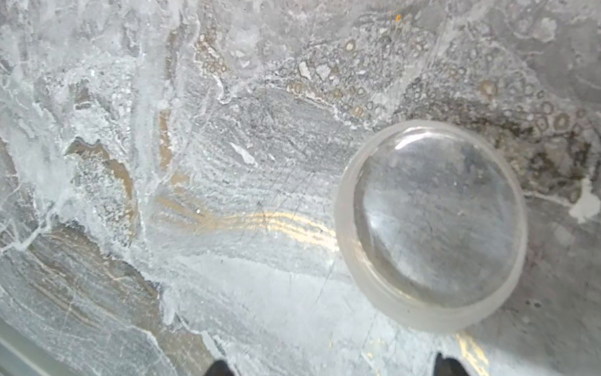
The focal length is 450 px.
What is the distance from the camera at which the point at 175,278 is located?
0.19 meters

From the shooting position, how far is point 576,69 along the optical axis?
0.11 m

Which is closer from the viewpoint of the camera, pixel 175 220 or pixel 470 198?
pixel 470 198

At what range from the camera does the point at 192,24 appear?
0.17 meters

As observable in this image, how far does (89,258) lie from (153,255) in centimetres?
4.0

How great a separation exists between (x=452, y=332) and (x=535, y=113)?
6.7 centimetres

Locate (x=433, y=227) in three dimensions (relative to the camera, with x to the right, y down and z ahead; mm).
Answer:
(41, 11, 137)

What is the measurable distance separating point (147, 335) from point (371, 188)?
0.12 meters

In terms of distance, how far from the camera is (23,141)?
0.23 meters

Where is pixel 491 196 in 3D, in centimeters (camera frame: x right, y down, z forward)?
(5.6, 0.2, 12.7)

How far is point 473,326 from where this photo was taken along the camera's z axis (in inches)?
5.37

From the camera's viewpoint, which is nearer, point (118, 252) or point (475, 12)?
point (475, 12)

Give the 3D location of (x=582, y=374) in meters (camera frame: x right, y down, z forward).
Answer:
(0.078, 0.048, 0.124)

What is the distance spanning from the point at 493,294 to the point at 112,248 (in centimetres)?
16.1

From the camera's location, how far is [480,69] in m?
0.12

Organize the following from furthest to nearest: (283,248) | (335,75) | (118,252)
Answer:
(118,252), (283,248), (335,75)

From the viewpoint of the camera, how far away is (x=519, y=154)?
121 millimetres

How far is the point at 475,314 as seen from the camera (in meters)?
0.13

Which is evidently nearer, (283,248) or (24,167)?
(283,248)

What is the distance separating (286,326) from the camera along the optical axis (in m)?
0.17

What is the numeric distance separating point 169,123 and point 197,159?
0.062 feet

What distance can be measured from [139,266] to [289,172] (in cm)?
8.6

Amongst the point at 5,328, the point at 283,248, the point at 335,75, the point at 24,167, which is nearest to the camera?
the point at 335,75
